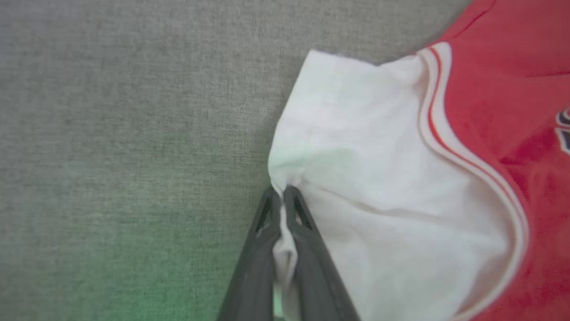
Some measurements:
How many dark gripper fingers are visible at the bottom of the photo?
There are two dark gripper fingers visible.
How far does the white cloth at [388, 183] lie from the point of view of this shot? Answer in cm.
Around 10.7 cm.
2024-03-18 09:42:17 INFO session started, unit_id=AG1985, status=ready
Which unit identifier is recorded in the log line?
The identifier is AG1985.
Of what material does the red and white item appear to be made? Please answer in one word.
Fabric
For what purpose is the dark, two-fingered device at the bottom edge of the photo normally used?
It is normally used for grasping and holding objects.
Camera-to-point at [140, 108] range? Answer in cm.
I'd estimate 9.2 cm.
